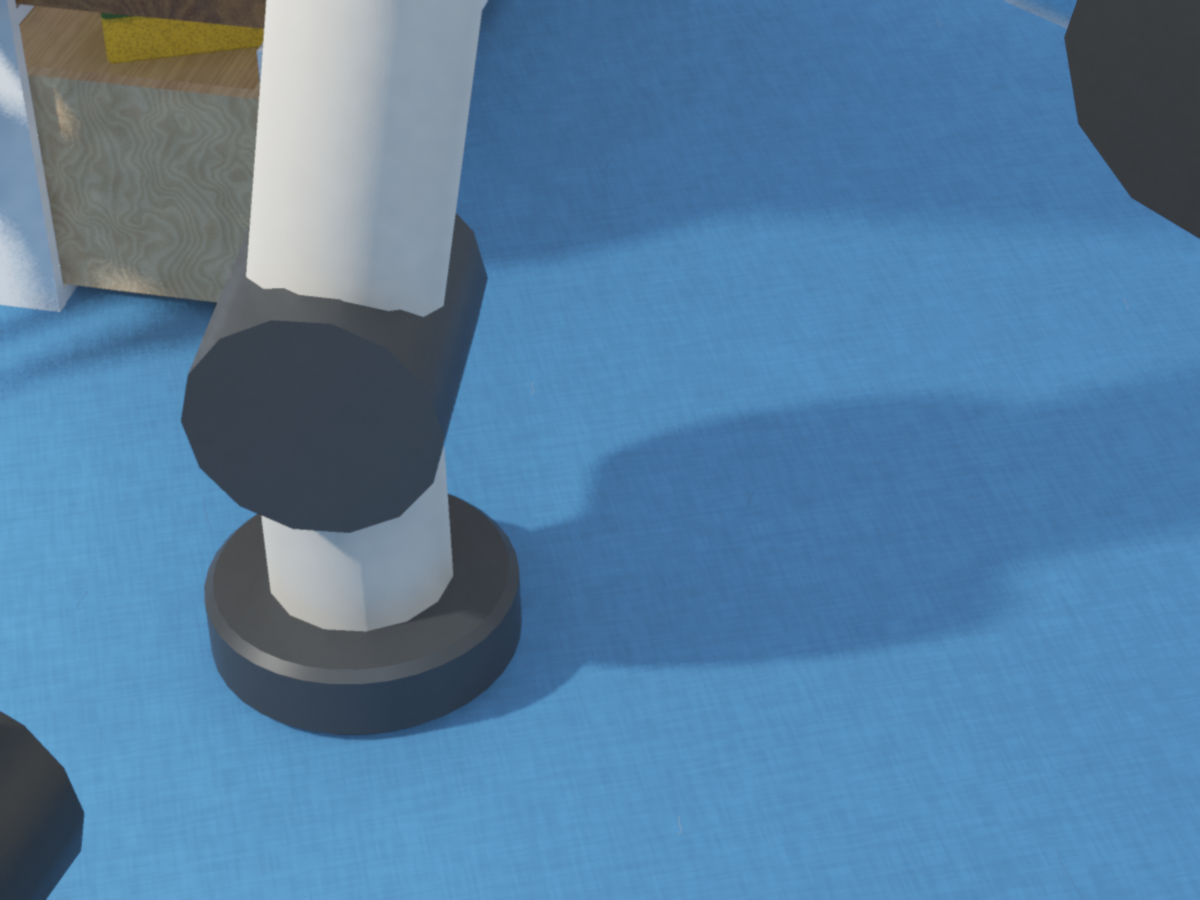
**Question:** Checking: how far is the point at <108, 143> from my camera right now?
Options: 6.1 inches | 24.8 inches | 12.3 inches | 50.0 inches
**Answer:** 50.0 inches

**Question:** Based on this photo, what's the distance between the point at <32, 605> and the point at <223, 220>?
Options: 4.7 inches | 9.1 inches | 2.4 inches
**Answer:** 9.1 inches

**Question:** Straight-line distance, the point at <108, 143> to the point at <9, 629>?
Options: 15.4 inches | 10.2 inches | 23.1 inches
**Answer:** 10.2 inches

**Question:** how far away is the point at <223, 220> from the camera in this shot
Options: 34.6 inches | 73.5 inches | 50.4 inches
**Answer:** 50.4 inches

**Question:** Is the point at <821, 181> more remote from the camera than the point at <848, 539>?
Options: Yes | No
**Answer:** Yes

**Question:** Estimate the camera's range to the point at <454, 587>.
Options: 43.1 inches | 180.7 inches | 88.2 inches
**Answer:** 43.1 inches

